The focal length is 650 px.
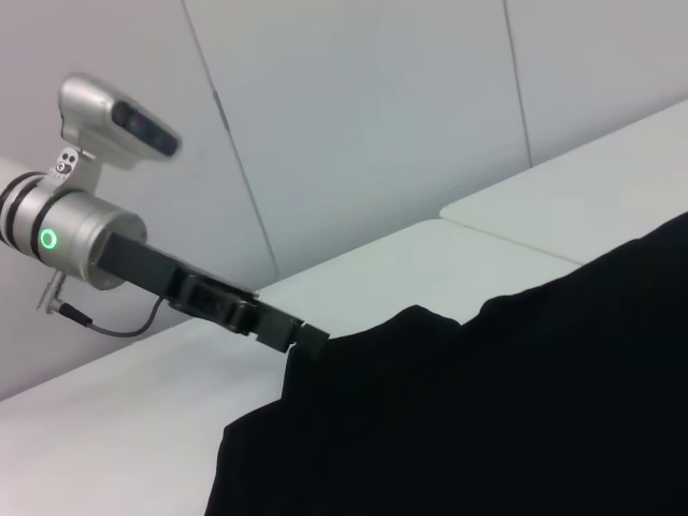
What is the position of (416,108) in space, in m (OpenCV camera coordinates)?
(0.086, -0.197, 0.846)

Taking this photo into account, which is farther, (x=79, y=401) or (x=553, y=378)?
(x=79, y=401)

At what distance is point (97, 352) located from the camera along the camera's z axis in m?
0.782

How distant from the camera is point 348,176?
839 mm

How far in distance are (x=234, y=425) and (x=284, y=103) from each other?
0.416 m

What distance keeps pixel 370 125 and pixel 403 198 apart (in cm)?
11.1

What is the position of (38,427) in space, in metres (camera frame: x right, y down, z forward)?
(-0.294, 0.158, 0.620)

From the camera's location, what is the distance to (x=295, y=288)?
29.73 inches

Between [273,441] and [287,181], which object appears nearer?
[273,441]

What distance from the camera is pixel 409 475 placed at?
406 millimetres

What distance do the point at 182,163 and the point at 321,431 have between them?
412mm

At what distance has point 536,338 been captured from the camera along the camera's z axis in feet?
1.667

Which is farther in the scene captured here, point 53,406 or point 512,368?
point 53,406

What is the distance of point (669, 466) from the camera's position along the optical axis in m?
0.355

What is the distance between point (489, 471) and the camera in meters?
0.391

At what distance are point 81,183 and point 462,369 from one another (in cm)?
32.6

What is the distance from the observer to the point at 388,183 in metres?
0.863

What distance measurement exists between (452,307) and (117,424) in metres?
0.317

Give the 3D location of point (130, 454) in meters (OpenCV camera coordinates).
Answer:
(-0.177, 0.157, 0.530)

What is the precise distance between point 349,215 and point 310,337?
37.5cm

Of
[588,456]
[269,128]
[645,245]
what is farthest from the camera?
[269,128]

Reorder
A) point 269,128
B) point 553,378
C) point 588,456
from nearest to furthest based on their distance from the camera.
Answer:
point 588,456
point 553,378
point 269,128

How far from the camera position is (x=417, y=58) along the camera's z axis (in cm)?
82.6
